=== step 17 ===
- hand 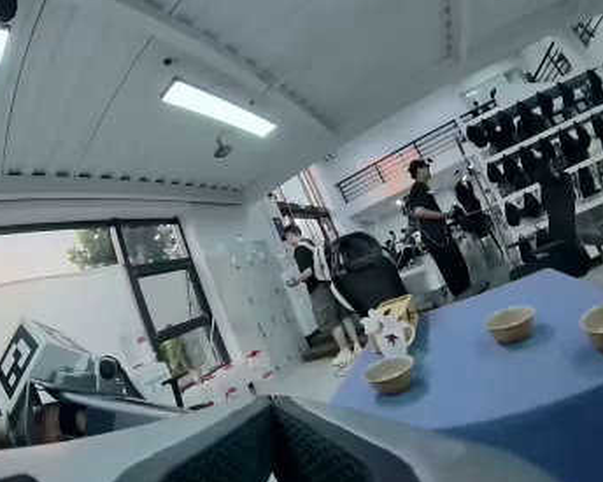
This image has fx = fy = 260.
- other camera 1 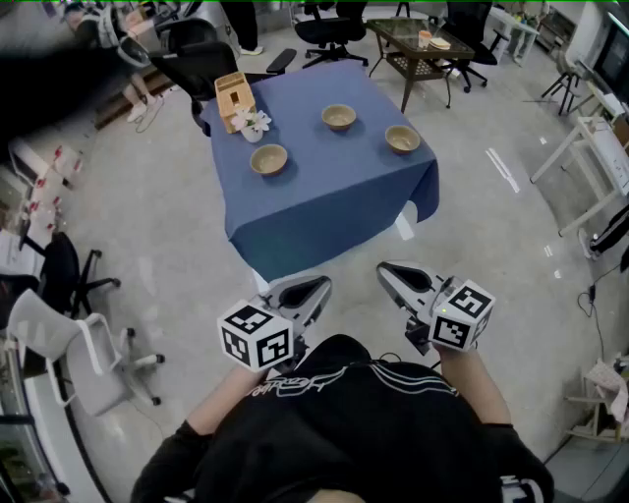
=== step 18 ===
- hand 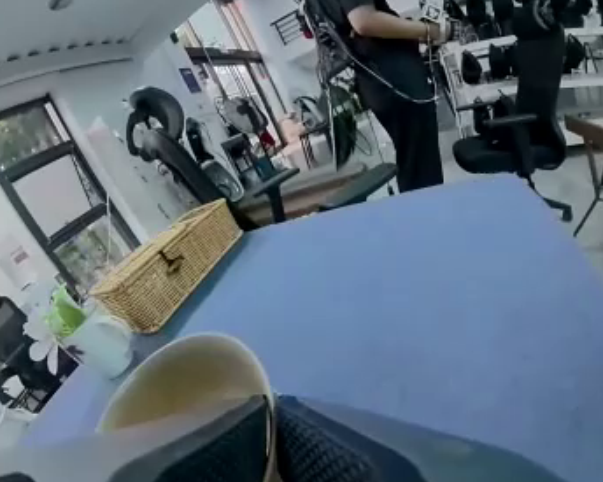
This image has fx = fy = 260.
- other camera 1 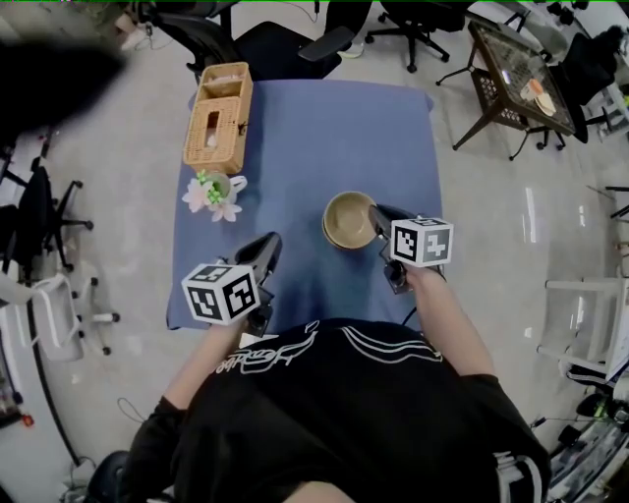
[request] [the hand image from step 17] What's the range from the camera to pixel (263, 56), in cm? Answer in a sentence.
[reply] It's about 211 centimetres away.
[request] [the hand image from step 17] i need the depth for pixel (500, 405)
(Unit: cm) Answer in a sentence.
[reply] It's roughly 32 centimetres from the lens.
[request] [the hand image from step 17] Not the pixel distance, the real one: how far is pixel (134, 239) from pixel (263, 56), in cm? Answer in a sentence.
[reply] It comes to 260 centimetres.
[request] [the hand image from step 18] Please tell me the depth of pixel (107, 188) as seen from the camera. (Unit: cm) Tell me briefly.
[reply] 264 centimetres, roughly.
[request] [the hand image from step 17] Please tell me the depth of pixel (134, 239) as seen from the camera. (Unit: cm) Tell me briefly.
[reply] Looks like 304 centimetres.
